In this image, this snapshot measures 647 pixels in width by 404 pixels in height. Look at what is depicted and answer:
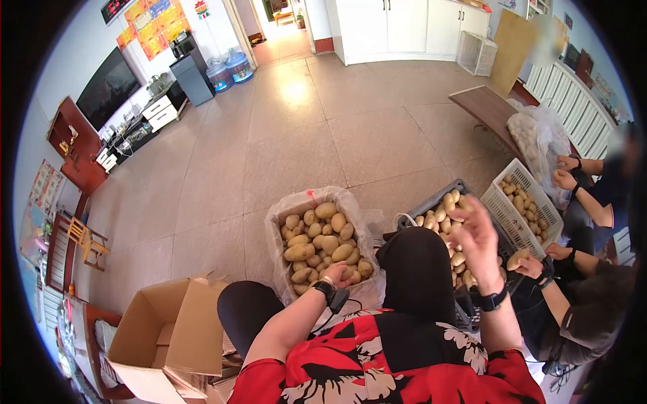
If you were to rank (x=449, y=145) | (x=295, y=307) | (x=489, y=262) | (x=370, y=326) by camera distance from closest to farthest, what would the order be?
1. (x=489, y=262)
2. (x=370, y=326)
3. (x=295, y=307)
4. (x=449, y=145)

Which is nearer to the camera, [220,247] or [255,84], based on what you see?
[220,247]

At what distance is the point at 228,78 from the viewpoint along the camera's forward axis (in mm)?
1822

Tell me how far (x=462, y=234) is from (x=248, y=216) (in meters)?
1.022

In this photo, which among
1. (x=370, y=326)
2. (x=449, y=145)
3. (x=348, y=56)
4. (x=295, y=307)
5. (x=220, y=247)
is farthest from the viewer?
(x=348, y=56)

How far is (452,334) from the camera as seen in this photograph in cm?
23.4

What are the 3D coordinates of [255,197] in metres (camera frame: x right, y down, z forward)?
(-0.411, -0.048, 1.131)

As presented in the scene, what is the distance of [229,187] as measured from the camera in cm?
120.0

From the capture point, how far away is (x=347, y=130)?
1.285 meters

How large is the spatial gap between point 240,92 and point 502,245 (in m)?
2.460

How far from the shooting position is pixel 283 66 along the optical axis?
196.3 cm

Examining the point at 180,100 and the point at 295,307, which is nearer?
the point at 295,307

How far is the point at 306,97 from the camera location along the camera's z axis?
5.172 ft

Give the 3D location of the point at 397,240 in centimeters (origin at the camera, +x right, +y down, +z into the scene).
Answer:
(16.9, 8.4, 48.2)

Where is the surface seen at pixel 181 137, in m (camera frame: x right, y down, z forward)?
(-1.522, -0.714, 1.667)

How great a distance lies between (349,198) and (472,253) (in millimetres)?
604

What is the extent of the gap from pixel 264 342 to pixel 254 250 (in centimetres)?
70.9

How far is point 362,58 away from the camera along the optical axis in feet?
5.382

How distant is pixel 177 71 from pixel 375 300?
8.554 ft

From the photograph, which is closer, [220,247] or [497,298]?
[497,298]

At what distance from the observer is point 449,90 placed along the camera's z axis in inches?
53.57

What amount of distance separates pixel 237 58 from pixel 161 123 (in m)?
1.198

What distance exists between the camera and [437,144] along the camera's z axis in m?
1.142
